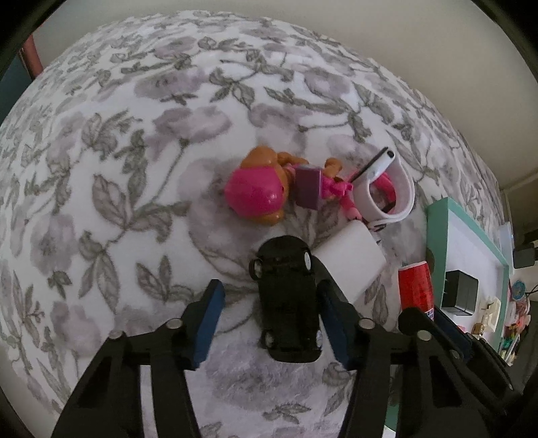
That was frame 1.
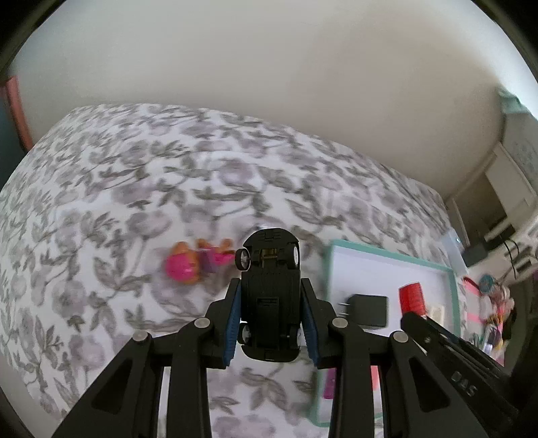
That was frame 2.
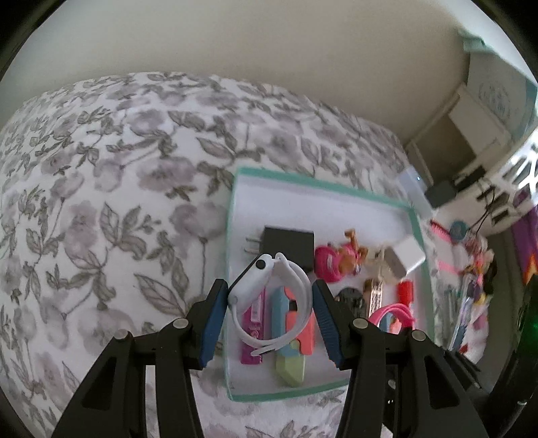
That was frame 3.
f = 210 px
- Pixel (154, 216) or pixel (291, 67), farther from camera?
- Pixel (291, 67).
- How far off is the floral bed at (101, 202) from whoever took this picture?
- About 185 millimeters.
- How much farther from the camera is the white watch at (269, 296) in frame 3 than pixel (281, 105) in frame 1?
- 27 millimeters.
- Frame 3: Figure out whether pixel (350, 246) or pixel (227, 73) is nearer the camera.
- Pixel (350, 246).
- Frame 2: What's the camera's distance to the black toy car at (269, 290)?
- About 99 millimeters.
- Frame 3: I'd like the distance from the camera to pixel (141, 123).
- About 235 millimeters.
